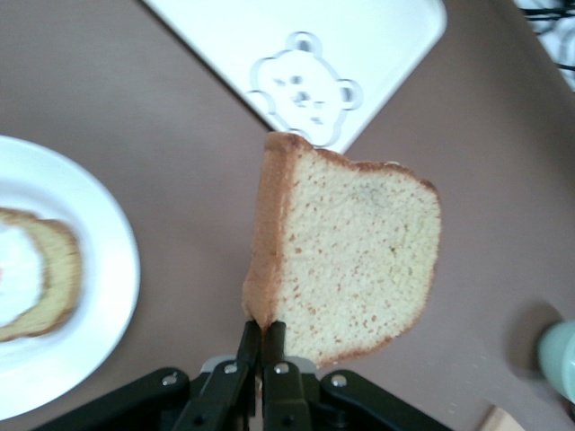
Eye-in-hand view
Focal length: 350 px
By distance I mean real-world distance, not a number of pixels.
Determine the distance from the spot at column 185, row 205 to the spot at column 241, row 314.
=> About 0.129 m apart.
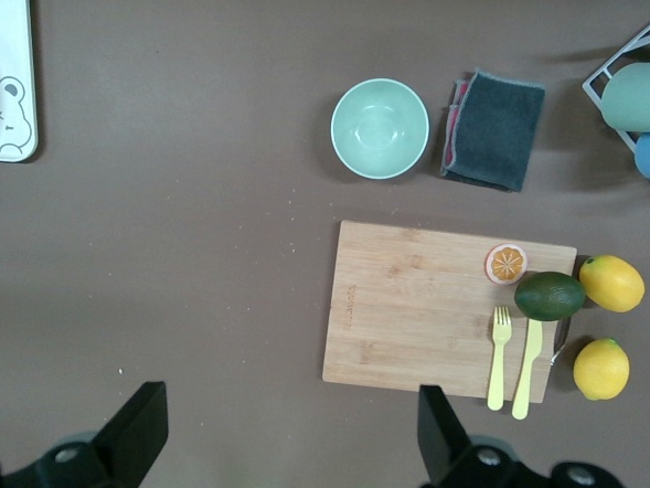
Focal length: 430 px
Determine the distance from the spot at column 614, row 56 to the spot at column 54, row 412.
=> About 0.946 m apart.
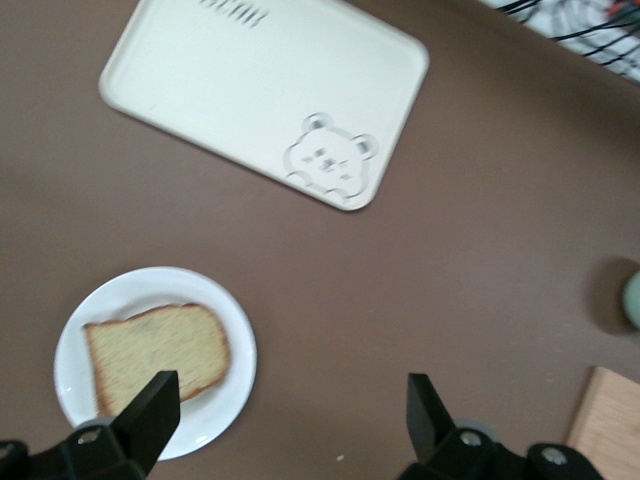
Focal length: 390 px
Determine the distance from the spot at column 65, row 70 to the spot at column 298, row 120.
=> About 0.307 m apart.
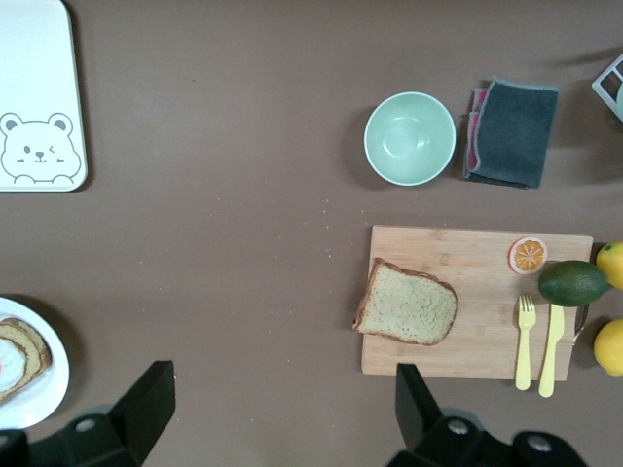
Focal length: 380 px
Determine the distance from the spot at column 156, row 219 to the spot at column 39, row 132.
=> About 0.203 m apart.
